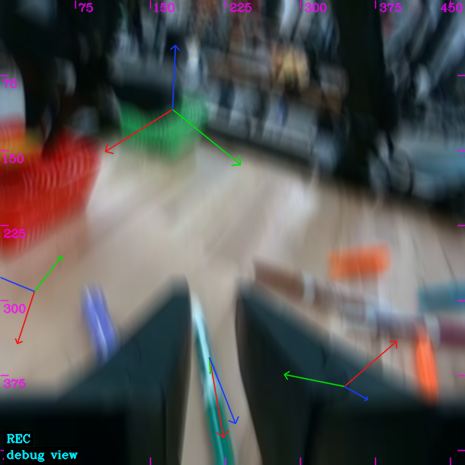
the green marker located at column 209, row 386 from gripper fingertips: 0.170 metres.
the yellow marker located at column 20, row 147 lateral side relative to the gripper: Left.
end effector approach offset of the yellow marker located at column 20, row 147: 0.278 metres.
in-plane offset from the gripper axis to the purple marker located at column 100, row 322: 0.066 metres to the left; 0.095 metres down.
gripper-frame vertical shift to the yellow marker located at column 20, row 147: 0.003 metres up.
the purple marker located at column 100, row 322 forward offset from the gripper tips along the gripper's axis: 0.149 metres.
